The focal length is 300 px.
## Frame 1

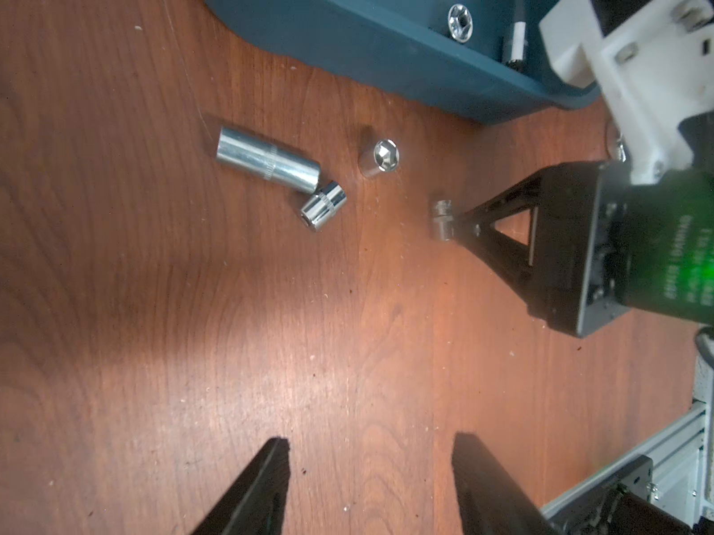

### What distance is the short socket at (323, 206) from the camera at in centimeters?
Approx. 16 centimetres.

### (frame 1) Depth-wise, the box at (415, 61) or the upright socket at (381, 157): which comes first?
The box.

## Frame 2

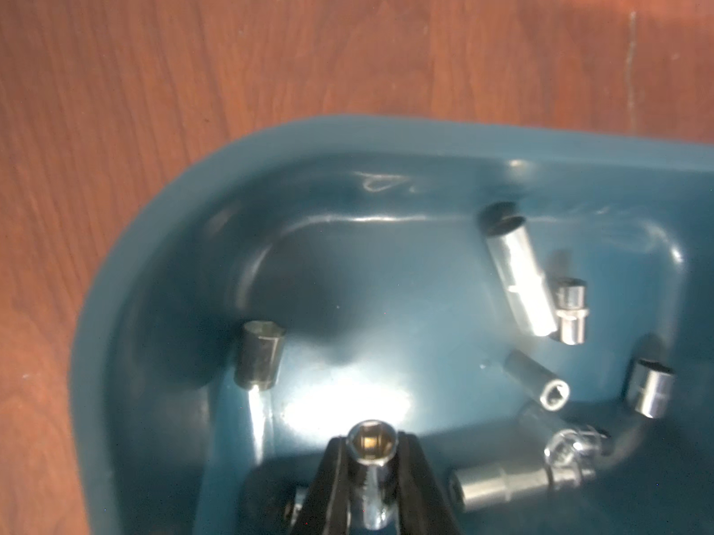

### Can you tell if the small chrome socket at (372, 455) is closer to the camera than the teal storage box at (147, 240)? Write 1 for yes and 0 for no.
0

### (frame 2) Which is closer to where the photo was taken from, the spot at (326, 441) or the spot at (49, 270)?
The spot at (49, 270).

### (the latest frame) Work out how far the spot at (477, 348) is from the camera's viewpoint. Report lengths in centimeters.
Approx. 14 centimetres.

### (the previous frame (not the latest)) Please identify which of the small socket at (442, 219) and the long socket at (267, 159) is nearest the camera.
The long socket.

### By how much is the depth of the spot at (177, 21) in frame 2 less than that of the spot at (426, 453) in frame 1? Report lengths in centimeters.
12 centimetres.

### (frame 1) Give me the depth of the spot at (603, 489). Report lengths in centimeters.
Approx. 33 centimetres.

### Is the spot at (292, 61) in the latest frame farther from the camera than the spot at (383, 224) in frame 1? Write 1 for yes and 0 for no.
0

